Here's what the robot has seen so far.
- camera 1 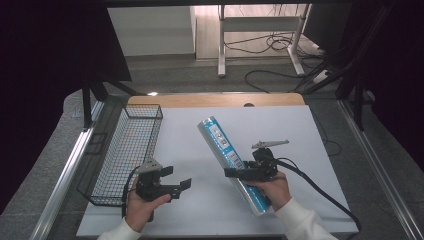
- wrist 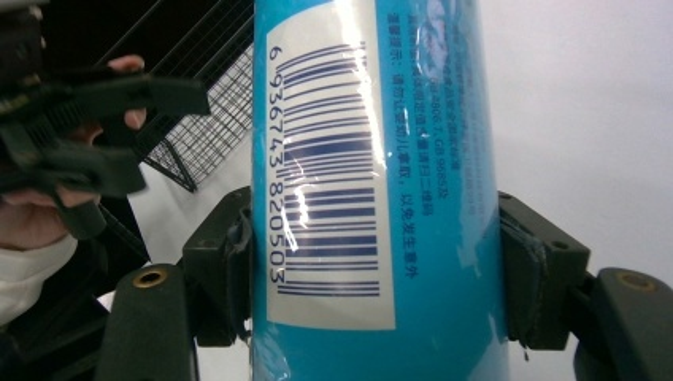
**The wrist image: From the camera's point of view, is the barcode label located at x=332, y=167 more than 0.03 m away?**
Yes.

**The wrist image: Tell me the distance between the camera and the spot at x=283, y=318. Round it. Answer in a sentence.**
The distance between the camera and the spot at x=283, y=318 comes out to 0.07 m.

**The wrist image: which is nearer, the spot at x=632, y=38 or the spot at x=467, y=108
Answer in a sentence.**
Weighing the spot at x=632, y=38 against the spot at x=467, y=108 for camera distance, the nearer is the spot at x=467, y=108.

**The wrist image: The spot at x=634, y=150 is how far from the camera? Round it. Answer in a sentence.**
The camera is separated from the spot at x=634, y=150 by 0.17 m.

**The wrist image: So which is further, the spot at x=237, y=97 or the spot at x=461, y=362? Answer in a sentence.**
Of the spot at x=237, y=97 and the spot at x=461, y=362, the one sitting further away is the spot at x=237, y=97.

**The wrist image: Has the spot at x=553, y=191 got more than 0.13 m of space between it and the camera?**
Yes.

